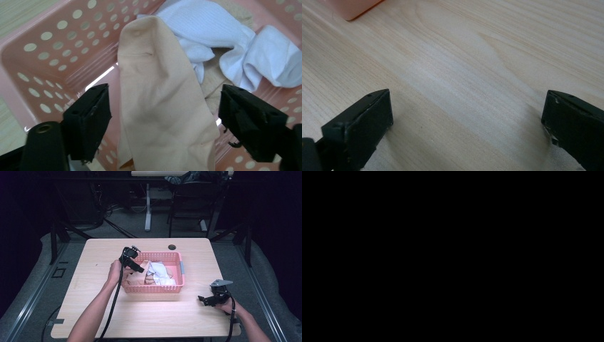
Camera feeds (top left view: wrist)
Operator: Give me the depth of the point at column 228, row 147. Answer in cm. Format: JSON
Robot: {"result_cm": 17.6}
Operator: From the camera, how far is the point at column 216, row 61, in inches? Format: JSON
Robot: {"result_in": 6.8}
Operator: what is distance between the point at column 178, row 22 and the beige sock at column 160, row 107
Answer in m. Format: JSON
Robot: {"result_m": 0.101}
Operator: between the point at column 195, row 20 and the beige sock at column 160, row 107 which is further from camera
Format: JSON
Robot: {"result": "point at column 195, row 20"}
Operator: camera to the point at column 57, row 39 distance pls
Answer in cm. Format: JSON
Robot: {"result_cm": 13.3}
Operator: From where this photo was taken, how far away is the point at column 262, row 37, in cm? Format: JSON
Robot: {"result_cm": 19.0}
